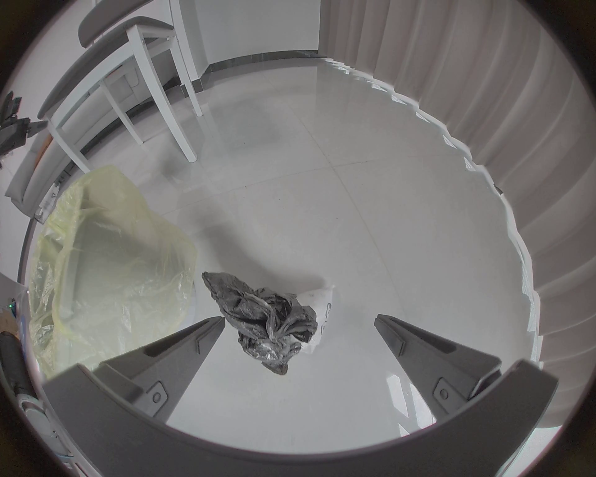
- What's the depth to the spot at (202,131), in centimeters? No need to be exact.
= 49
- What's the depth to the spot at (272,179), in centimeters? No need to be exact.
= 38
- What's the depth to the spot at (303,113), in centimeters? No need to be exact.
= 51
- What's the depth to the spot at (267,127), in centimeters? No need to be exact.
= 48
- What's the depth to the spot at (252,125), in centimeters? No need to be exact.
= 48
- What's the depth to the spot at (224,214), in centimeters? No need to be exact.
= 34
